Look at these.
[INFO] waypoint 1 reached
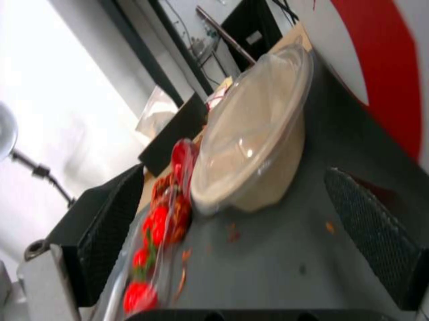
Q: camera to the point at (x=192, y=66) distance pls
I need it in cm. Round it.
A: 132 cm
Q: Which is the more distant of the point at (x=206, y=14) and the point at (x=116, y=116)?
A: The point at (x=206, y=14)
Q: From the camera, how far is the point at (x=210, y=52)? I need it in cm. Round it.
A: 182 cm
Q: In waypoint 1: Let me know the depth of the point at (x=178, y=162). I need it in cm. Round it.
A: 42 cm
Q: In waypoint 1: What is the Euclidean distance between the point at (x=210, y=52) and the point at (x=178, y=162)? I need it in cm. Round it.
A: 156 cm
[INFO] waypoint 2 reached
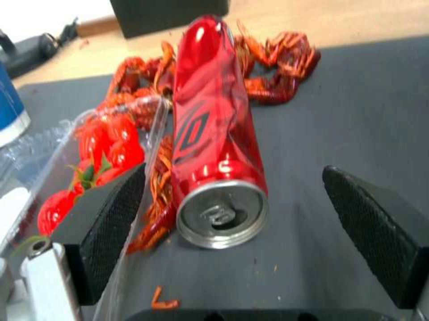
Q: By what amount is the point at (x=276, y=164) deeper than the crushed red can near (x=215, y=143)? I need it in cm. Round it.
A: 6 cm
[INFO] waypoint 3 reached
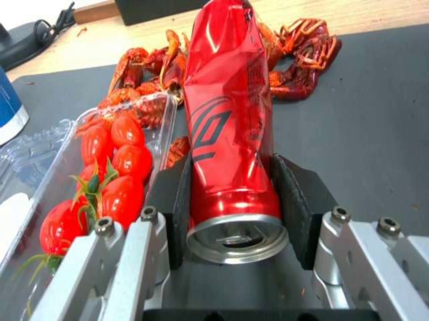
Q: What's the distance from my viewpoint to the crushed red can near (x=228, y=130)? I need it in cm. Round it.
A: 12 cm
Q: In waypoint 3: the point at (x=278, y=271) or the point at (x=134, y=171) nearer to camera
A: The point at (x=278, y=271)
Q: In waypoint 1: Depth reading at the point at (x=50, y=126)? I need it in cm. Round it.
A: 81 cm
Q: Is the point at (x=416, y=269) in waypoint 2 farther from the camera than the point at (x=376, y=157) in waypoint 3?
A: Nope
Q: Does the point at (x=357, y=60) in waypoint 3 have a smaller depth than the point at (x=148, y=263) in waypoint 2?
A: Nope
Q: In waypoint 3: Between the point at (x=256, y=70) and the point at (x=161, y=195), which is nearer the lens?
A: The point at (x=161, y=195)
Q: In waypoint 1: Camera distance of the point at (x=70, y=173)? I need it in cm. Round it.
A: 89 cm
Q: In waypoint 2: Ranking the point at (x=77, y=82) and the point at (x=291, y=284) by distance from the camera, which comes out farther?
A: The point at (x=77, y=82)
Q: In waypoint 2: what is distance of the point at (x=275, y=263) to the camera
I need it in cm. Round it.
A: 14 cm
